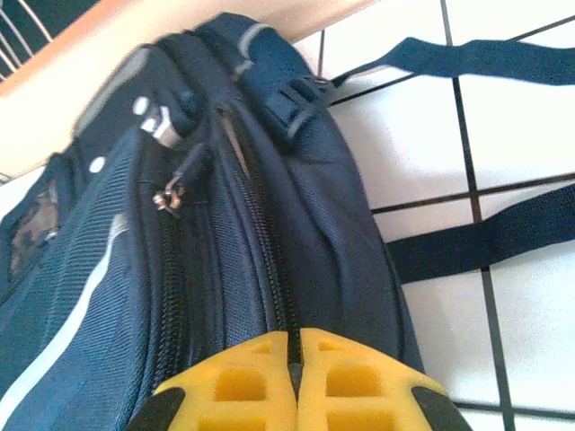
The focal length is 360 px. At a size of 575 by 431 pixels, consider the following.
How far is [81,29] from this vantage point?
15.55 inches

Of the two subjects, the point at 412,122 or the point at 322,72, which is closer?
the point at 412,122

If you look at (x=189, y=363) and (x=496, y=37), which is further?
(x=496, y=37)

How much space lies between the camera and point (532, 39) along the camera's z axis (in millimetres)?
204

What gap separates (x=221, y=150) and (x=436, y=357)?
0.13 meters

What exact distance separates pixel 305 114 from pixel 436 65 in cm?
10.8

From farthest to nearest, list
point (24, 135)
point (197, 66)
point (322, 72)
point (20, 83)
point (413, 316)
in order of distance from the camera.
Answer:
1. point (24, 135)
2. point (20, 83)
3. point (322, 72)
4. point (197, 66)
5. point (413, 316)

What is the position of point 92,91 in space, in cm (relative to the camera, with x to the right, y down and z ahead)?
(-26.3, -17.3, 47.4)

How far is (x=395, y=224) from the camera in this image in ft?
0.66

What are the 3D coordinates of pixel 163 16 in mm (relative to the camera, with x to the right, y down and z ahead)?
(-129, -212, 368)

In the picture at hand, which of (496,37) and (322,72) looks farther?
(322,72)

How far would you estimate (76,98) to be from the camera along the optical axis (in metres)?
0.49

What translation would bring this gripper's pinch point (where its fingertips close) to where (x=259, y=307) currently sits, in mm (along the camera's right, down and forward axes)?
(-11, -6, 21)

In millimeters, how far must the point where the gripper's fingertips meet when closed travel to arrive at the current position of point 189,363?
43

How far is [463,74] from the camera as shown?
0.716 feet

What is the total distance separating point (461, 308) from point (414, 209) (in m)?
0.06

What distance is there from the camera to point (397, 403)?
58 mm

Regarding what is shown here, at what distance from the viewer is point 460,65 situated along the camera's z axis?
221mm

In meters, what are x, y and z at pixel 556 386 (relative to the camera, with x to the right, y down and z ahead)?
(0.103, 0.064, 0.135)

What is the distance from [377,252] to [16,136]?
67.7cm

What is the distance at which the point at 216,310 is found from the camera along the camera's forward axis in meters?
0.12

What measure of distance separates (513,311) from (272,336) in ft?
0.40

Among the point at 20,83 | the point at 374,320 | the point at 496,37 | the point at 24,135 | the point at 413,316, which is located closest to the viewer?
the point at 374,320

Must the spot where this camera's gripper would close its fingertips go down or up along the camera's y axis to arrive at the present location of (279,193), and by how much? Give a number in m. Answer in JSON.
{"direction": "up", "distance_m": 0.046}

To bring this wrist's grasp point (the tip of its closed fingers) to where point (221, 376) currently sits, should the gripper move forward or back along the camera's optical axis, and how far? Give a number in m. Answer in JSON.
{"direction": "back", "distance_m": 0.024}

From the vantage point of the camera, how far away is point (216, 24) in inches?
11.18

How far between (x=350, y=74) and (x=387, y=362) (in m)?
0.25
